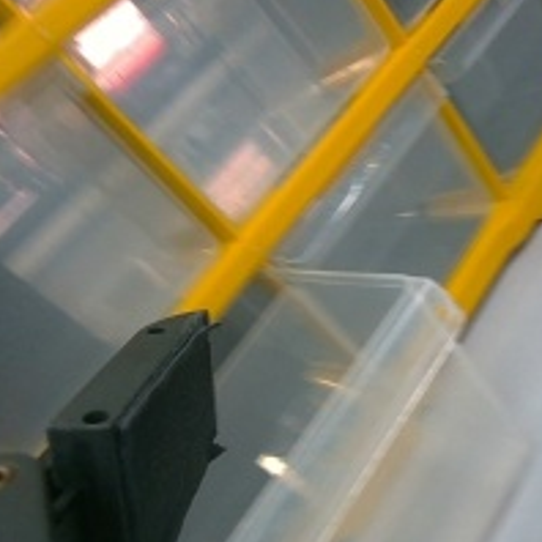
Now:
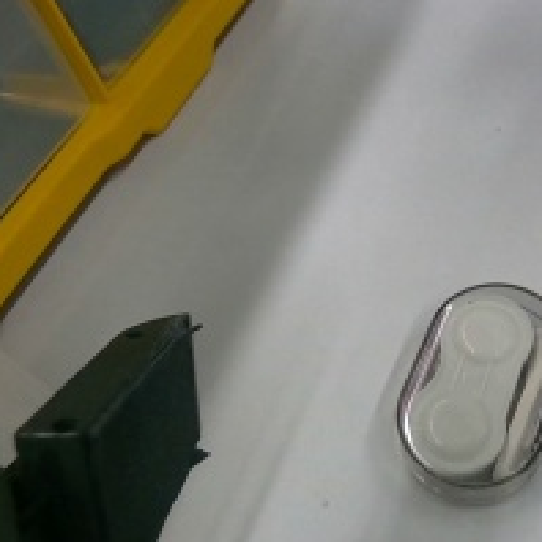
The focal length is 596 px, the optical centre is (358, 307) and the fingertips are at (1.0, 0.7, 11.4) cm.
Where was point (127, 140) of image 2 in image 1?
[523, 227]
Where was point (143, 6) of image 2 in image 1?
[527, 121]
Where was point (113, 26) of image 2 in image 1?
[507, 141]
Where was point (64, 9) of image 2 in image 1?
[476, 134]
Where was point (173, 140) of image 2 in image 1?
out of view
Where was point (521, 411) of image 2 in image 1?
out of view
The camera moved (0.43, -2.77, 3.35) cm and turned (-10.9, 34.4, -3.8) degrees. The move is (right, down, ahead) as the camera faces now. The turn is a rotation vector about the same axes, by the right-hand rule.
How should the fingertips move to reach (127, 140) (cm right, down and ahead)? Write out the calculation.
Same point in image 1: (523, 227)
Lens distortion: small
Corrected for the turn = (523, 227) rotated by (10.9, -34.4, 3.8) degrees = (161, 101)
Shift in y = 101 - 140 = -39 px
Pixels from centre = 101 - 307 = -206 px
Depth = (focal length × move down - pixels from centre × move ahead) / shift = (596 × (-2.77) - (-206) × 3.35) / (-39) = (-1650.92 - (-690.1)) / (-39) = -960.82 / (-39) = 24.6 cm
Right of the camera = (x - centre x) × depth / focal length = (127 - 358) × 24.6 / 596 = -9.5 cm
Down from the camera = (y - centre y) × depth / focal length = (140 - 307) × 24.6 / 596 = -6.9 cm
Offset = (right, down, depth) - fingertips = (-9.5, -6.9, 24.6) - (1.0, 0.7, 11.4) = (-10.5, -7.6, 13.2) cm
Would closing now pinch that exact spot? no
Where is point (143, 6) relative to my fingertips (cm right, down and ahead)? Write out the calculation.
Same point in image 1: (527, 121)
Lens distortion: small, but the shift is too small to rely on once the turn is undone
Depth by eye ≈ 26.6 cm
Right of the camera = (x - centre x) × depth / focal length = (143 - 358) × 26.6 / 596 = -9.6 cm
Down from the camera = (y - centre y) × depth / focal length = (6 - 307) × 26.6 / 596 = -13.4 cm
Offset = (right, down, depth) - fingertips = (-9.6, -13.4, 26.6) - (1.0, 0.7, 11.4) = (-10.6, -14.1, 15.2) cm
Would closing now pinch that exact spot? no
